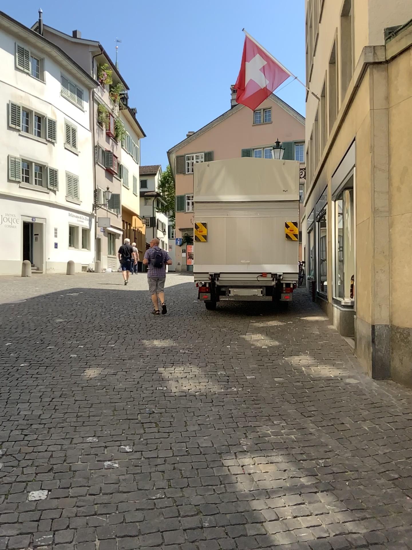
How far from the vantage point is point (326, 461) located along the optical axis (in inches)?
127

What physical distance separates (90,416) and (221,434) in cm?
117

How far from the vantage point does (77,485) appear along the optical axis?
2.87 meters

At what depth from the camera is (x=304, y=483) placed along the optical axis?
2.95 m

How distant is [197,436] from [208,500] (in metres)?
0.91

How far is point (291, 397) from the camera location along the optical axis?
451 cm

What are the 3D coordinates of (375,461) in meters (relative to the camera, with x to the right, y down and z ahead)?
(1.19, 1.33, 3.23)

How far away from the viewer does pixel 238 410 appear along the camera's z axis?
4.19 meters

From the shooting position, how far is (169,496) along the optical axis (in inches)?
109

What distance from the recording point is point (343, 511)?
2.65 m

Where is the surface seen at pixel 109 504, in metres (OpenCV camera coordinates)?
(-0.57, 1.35, 2.67)

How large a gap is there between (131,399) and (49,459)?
1.29 metres

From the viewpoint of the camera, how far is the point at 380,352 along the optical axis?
16.1ft

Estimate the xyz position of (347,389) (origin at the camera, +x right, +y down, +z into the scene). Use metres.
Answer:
(1.45, 1.18, 4.70)

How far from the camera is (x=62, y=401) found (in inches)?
171
